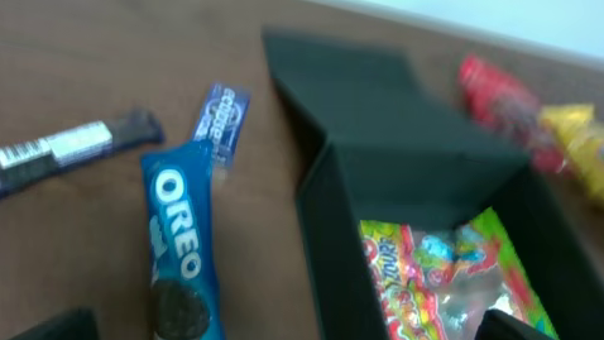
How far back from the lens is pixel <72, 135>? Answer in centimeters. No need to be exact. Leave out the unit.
29

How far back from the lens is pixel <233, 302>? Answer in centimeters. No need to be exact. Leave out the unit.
28

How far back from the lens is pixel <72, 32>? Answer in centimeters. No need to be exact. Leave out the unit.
39

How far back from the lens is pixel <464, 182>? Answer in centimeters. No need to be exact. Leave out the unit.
37

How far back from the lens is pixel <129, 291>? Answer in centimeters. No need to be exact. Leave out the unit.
26

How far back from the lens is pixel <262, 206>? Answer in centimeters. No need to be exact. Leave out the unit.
34

